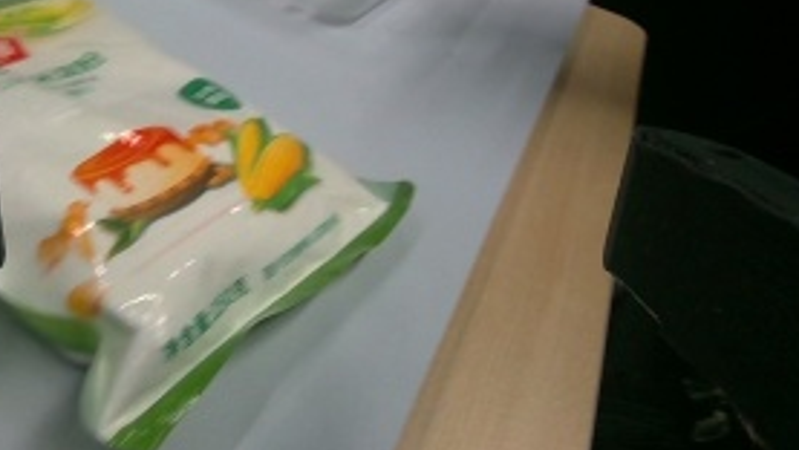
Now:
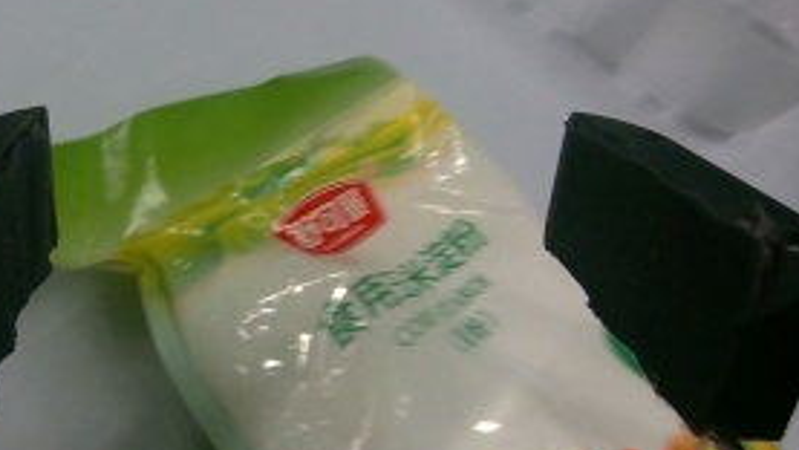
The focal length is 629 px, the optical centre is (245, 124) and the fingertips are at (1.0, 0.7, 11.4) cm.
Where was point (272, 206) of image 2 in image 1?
out of view
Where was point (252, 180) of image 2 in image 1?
out of view
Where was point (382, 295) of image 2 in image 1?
[0, 78]
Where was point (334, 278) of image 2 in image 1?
out of view
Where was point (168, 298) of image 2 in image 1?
out of view
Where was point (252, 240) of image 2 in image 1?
out of view
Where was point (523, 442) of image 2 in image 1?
[80, 126]
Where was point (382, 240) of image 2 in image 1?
[20, 65]
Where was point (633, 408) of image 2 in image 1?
[178, 114]
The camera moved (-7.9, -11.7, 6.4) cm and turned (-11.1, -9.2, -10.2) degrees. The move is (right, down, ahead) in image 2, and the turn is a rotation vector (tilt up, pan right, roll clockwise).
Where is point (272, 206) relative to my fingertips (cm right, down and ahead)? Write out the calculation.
In image 1: out of view, so can't triangulate
Estimated depth ≈ 17.6 cm
Right of the camera = (x - centre x) × depth / focal length = (272 - 245) × 17.6 / 629 = 0.8 cm
Down from the camera = (y - centre y) × depth / focal length = (206 - 124) × 17.6 / 629 = 2.3 cm
Offset = (right, down, depth) - fingertips = (0.8, 2.3, 17.6) - (1.0, 0.7, 11.4) = (-0.2, 1.6, 6.2) cm
Between the fingers? no
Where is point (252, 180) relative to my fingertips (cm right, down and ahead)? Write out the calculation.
In image 1: out of view, so can't triangulate
Estimated depth ≈ 18.0 cm
Right of the camera = (x - centre x) × depth / focal length = (252 - 245) × 18.0 / 629 = 0.2 cm
Down from the camera = (y - centre y) × depth / focal length = (180 - 124) × 18.0 / 629 = 1.6 cm
Offset = (right, down, depth) - fingertips = (0.2, 1.6, 18.0) - (1.0, 0.7, 11.4) = (-0.8, 0.9, 6.6) cm
Between the fingers? no
